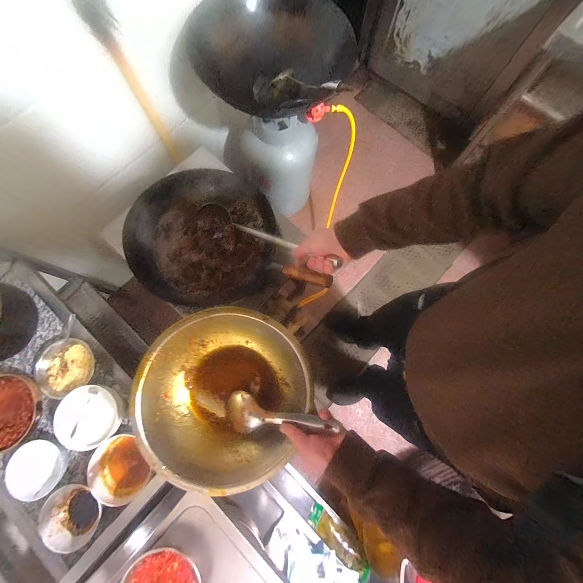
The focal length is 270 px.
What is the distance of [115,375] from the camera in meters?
0.728

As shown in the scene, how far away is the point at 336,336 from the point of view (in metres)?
1.415

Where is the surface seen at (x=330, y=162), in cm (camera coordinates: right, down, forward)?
(23.0, -75.8, 156.2)

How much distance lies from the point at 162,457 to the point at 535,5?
2.024 m

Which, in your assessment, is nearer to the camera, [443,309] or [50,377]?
[443,309]

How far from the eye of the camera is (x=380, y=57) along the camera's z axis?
1599 millimetres

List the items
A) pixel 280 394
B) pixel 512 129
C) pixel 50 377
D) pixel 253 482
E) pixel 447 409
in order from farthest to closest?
pixel 512 129 > pixel 50 377 > pixel 280 394 > pixel 253 482 > pixel 447 409

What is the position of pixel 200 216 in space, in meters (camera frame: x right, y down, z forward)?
(-0.256, -0.211, 0.745)

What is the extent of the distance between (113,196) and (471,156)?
61.72 inches

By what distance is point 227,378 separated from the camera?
0.541 metres

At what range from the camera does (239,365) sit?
0.545 meters

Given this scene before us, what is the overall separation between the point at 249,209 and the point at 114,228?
0.431m

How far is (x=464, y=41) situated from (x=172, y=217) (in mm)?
1676

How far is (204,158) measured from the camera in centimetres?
86.4

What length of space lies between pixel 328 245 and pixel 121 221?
691 millimetres

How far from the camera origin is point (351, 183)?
161.3 cm

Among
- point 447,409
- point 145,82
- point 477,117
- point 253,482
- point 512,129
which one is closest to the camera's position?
point 447,409

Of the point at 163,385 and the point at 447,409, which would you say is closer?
the point at 447,409

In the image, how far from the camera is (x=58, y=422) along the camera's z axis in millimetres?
650

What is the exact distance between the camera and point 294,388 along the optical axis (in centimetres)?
52.9

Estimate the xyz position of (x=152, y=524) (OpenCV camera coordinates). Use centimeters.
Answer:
(-24.5, 41.0, 46.8)

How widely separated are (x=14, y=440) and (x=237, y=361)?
0.606 meters

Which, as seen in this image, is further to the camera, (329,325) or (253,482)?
(329,325)
